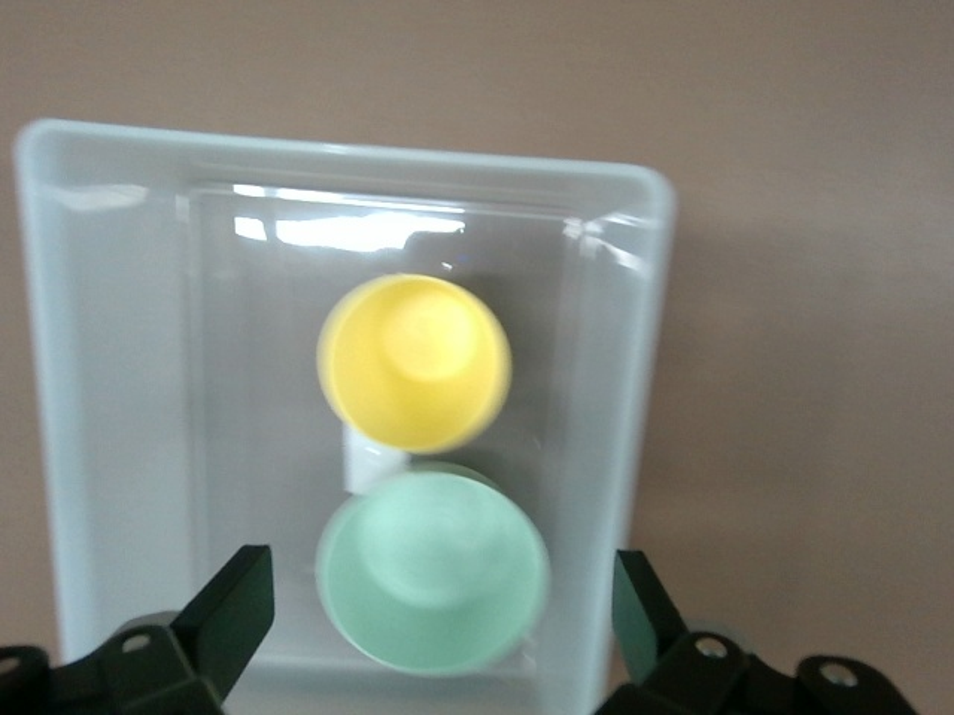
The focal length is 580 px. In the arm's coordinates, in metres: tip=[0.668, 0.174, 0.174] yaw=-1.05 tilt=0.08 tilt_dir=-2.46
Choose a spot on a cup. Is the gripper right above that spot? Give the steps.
Cup: pixel (416, 364)
Going straight down, the gripper lands at: (460, 421)
Gap right in the image: about -0.023 m
Gap up in the image: about 0.036 m
Image right, in the arm's axes = (cos(yaw), sin(yaw)) = (cos(-1.05), sin(-1.05)) = (0.498, -0.867)
Image up, in the arm's axes = (-sin(yaw), cos(yaw)) = (0.867, 0.498)
Move = gap right * image right + gap up * image up = -0.023 * (0.498, -0.867) + 0.036 * (0.867, 0.498) = (0.020, 0.038) m
New position = tip + move = (0.668, 0.174) + (0.020, 0.038) = (0.688, 0.212) m
Length of the move = sqrt(0.020^2 + 0.038^2) = 0.043 m
Lined up (within 0.02 m)? 0.043 >= 0.02, so no
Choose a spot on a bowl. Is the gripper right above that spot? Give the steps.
Bowl: pixel (433, 569)
Going straight down, the gripper lands at: (460, 421)
Gap right in the image: about -0.019 m
Gap up in the image: about -0.094 m
Image right, in the arm's axes = (cos(yaw), sin(yaw)) = (cos(-1.05), sin(-1.05)) = (0.498, -0.867)
Image up, in the arm's axes = (-sin(yaw), cos(yaw)) = (0.867, 0.498)
Move = gap right * image right + gap up * image up = -0.019 * (0.498, -0.867) + (-0.094) * (0.867, 0.498) = (-0.091, -0.030) m
New position = tip + move = (0.668, 0.174) + (-0.091, -0.030) = (0.577, 0.144) m
Length of the move = sqrt((-0.091)^2 + (-0.030)^2) = 0.096 m
Lined up (within 0.02 m)? 0.096 >= 0.02, so no
